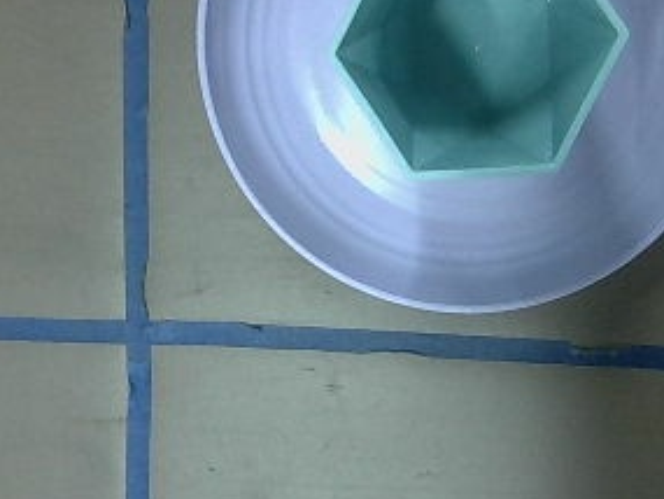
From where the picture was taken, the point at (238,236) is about 44.2 cm away.
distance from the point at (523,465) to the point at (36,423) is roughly 20.5 cm
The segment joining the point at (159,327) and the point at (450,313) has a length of 12.0 cm.
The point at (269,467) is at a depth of 45.8 cm.
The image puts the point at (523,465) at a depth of 44.2 cm.
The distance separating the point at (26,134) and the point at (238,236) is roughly 9.5 cm.
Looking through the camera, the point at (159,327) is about 45.4 cm away.
